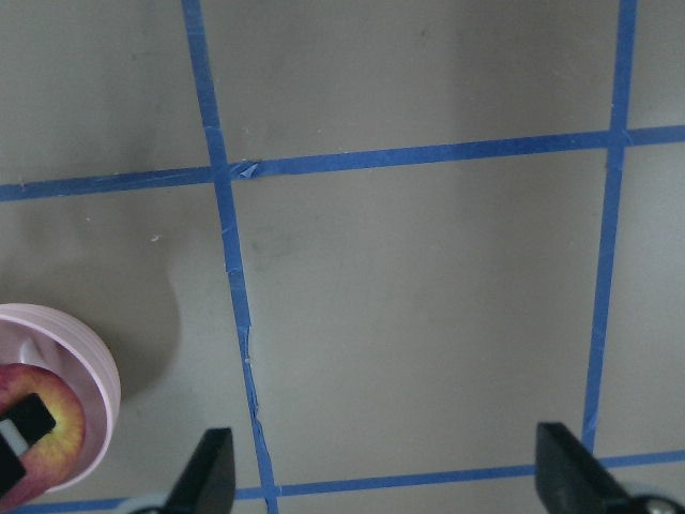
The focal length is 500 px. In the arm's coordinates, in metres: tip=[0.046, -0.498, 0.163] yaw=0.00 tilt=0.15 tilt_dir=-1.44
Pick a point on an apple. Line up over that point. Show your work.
Apple: at (50, 459)
Spot straight below the gripper: (359, 286)
Gap right in the image ≈ -0.171 m
Gap up in the image ≈ -0.071 m
Image right, in the arm's axes = (cos(yaw), sin(yaw)) = (cos(0.00), sin(0.00)) = (1.000, 0.000)
Image up, in the arm's axes = (-sin(yaw), cos(yaw)) = (0.000, 1.000)
Move = gap right × image right + gap up × image up = -0.171 × (1.000, 0.000) + (-0.071) × (0.000, 1.000) = (-0.171, -0.071) m
Target = tip + move = (0.046, -0.498) + (-0.171, -0.071) = (-0.125, -0.569) m
Distance to move = √((-0.171)² + (-0.071)²) = 0.185 m
Lined up to begin with (within 0.02 m)? 0.185 ≥ 0.02, so no
